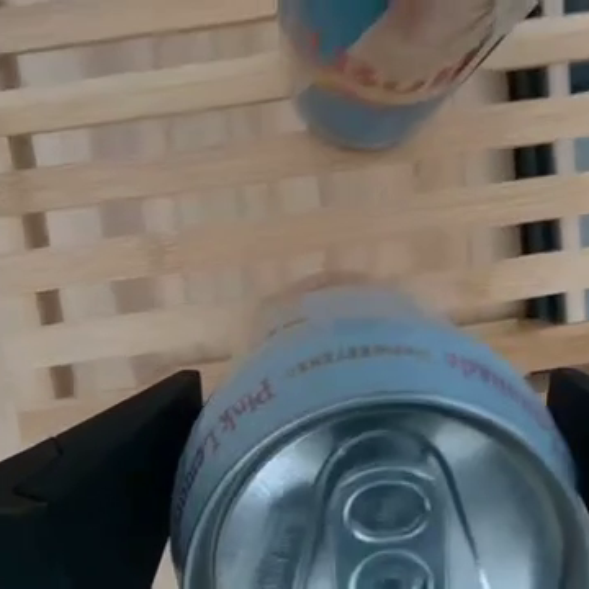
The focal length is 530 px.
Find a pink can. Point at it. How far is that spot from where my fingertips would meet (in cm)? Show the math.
Where the fingertips would meet: pixel (382, 387), depth ≈ 10.9 cm
Pink can: pixel (375, 467), depth ≈ 7.3 cm
Forward = object depth - fingertip depth = 7.3 - 10.9 = -3.6 cm
Right of the fingertips ≈ -0.4 cm
Down from the fingertips ≈ 0.5 cm
Total distance = √(forward² + right² + down²) = √((-3.6)² + (-0.4)² + 0.5²) = 3.7 cm
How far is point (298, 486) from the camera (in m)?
0.075
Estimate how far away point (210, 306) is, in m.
0.185
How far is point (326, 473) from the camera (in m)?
0.074
